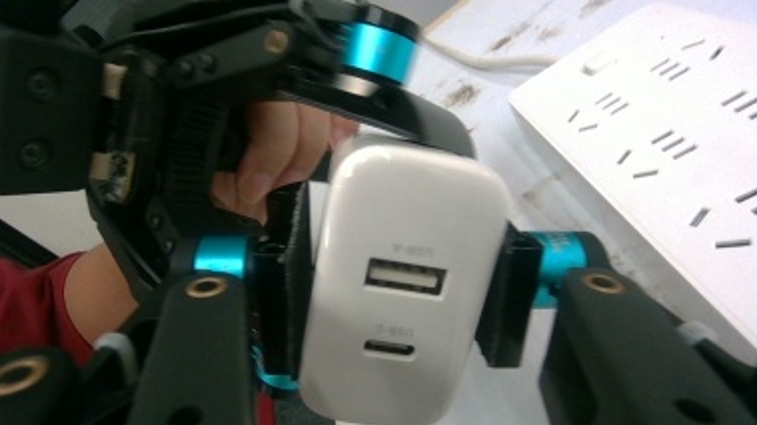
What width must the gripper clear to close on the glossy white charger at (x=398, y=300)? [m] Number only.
0.033
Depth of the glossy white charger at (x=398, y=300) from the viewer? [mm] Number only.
84
